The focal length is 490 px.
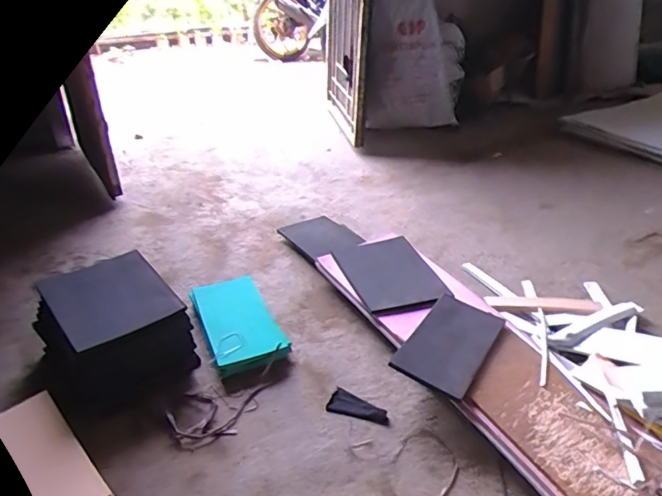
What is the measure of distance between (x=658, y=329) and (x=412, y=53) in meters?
1.50

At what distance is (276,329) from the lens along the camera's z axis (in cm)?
112.0

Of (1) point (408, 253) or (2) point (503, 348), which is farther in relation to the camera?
(1) point (408, 253)

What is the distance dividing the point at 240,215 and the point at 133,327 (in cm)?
74.2

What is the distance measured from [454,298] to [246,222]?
74.7 centimetres

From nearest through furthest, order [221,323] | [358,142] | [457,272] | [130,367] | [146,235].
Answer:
[130,367], [221,323], [457,272], [146,235], [358,142]

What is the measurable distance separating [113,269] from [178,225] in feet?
1.49

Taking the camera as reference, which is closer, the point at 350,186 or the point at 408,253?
the point at 408,253

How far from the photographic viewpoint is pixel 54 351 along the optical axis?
1022 mm

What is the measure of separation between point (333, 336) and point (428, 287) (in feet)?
0.90

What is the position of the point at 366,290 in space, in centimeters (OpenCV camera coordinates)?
(9.2, 10.9, 126.3)

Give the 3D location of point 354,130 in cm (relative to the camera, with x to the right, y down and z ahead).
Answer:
(10.4, -53.1, 222.4)

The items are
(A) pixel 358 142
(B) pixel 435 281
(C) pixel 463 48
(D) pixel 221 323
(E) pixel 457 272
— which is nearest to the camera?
(D) pixel 221 323

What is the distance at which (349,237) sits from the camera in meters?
1.42

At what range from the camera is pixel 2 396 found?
3.344ft

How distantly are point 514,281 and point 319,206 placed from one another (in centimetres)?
70.3

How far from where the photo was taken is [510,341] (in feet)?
3.46

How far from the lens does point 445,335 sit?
1.04m

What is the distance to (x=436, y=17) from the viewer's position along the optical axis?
2.58 m

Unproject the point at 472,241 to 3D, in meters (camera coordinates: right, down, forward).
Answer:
(0.442, -0.020, 1.534)

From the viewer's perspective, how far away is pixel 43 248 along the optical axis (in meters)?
1.35

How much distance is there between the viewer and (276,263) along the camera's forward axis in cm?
140.0

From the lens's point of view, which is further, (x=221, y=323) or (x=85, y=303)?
(x=221, y=323)
